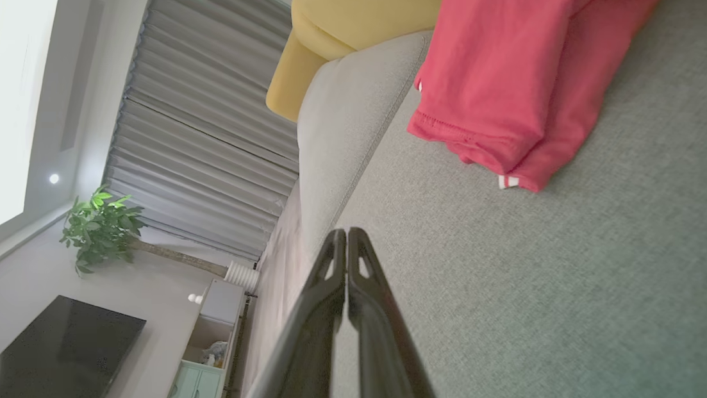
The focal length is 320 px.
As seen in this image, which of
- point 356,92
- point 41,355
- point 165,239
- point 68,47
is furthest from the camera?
point 165,239

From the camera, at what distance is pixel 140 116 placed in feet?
11.047

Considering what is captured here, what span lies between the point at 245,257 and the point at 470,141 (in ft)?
14.220

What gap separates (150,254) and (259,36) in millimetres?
2614

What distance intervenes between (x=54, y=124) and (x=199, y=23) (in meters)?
1.663

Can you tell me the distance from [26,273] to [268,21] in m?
3.210

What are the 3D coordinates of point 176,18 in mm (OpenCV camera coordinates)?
(-1759, -1793, 3127)

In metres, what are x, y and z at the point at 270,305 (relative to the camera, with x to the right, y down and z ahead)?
(-0.662, 0.854, 2.478)

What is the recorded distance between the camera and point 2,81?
2220 millimetres

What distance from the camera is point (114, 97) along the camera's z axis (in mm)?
3198

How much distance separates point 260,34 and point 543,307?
377.3 cm

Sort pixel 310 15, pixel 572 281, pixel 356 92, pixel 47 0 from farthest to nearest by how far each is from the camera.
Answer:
1. pixel 47 0
2. pixel 310 15
3. pixel 356 92
4. pixel 572 281

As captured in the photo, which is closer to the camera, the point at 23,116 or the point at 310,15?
the point at 310,15

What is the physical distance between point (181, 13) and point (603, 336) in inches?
156.73

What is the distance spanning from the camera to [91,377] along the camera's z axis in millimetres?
2000

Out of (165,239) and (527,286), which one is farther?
(165,239)

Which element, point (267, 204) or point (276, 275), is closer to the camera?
point (276, 275)

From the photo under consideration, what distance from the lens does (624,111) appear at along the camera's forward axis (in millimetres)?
145

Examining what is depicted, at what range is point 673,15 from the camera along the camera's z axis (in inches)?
5.54

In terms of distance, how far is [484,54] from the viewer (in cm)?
19.7

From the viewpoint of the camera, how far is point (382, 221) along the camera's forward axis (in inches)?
11.96

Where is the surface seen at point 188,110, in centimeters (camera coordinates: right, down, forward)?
(-180.2, -96.7, 343.8)

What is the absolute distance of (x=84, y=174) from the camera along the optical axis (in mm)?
3395
